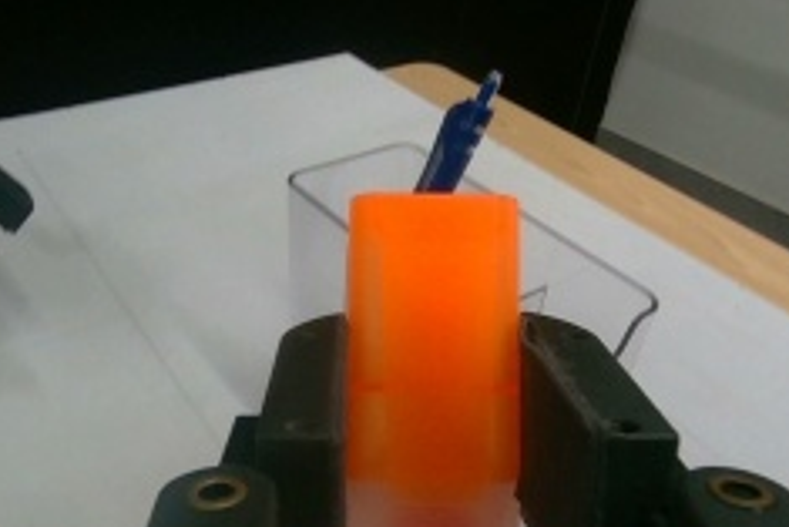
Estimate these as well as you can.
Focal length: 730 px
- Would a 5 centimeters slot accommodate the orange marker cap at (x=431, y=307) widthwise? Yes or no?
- yes
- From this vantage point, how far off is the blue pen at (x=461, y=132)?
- 25.8 centimeters
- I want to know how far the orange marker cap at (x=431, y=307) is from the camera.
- 9.5 centimeters
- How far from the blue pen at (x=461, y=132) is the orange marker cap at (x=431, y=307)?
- 17.8 centimeters
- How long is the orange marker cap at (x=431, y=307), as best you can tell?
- 3.9 centimeters
